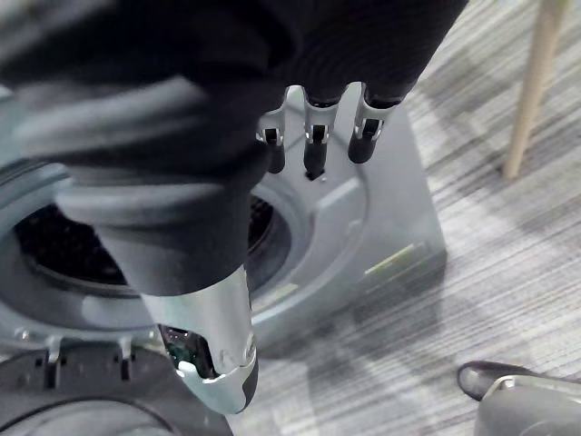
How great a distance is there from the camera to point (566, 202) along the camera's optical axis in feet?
1.571

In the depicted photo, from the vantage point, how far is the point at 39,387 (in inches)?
12.61

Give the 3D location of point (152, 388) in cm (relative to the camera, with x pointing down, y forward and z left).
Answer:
(23.7, 40.8, 19.1)

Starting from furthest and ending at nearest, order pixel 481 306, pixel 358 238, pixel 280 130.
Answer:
pixel 481 306 > pixel 358 238 > pixel 280 130

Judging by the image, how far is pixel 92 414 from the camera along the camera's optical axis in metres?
0.341

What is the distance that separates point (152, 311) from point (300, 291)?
430 mm

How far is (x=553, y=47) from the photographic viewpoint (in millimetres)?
305

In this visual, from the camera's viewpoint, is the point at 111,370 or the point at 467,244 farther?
the point at 467,244

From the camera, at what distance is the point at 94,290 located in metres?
0.366

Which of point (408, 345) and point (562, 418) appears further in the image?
point (408, 345)

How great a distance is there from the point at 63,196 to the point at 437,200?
665mm

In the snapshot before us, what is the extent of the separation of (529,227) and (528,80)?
0.905 ft

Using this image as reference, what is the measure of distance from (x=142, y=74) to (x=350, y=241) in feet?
1.172

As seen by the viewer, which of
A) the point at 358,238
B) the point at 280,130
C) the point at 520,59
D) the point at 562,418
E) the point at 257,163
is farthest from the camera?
the point at 520,59

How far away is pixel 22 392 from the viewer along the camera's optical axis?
0.306 metres

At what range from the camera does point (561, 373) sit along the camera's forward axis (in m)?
0.421

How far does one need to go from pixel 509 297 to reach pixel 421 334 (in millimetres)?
165

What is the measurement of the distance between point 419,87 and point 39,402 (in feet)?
3.019

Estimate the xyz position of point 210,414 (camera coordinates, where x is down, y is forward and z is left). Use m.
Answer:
(0.297, 0.440, 0.115)

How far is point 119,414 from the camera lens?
36.0 cm

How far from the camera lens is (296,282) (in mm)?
440

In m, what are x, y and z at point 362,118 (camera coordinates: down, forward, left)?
(-0.050, 0.126, -0.037)

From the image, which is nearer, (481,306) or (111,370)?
(111,370)
